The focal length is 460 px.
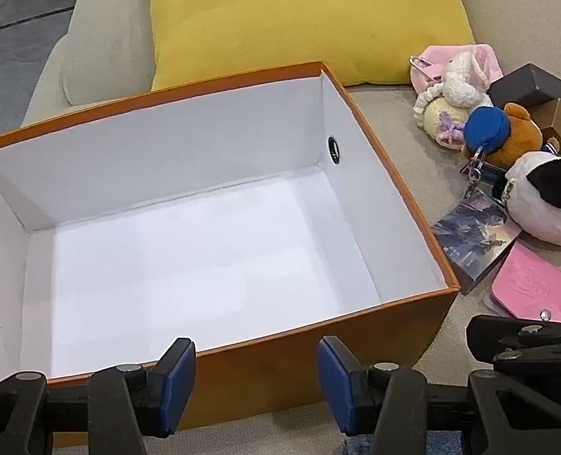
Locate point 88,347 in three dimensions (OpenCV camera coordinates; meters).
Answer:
(-0.148, 0.092, 0.322)

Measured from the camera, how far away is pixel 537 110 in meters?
0.417

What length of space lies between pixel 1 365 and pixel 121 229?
16.5cm

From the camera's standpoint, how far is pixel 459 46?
0.498m

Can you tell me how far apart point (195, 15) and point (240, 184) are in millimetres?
236

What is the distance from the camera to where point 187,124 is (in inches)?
14.23

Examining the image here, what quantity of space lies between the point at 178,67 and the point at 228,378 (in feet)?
1.311

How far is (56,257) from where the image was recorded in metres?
0.380

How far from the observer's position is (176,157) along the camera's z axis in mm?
383

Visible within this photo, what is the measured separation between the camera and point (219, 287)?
14.07 inches

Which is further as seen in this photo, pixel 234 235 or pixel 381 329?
pixel 234 235

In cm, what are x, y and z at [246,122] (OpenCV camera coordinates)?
(-2.8, -8.7, 37.3)

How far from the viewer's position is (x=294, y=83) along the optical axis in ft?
1.165

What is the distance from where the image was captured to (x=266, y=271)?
14.41 inches

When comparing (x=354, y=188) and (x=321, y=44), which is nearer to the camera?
(x=354, y=188)

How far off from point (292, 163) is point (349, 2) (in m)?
0.223

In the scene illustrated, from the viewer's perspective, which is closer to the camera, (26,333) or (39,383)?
(39,383)
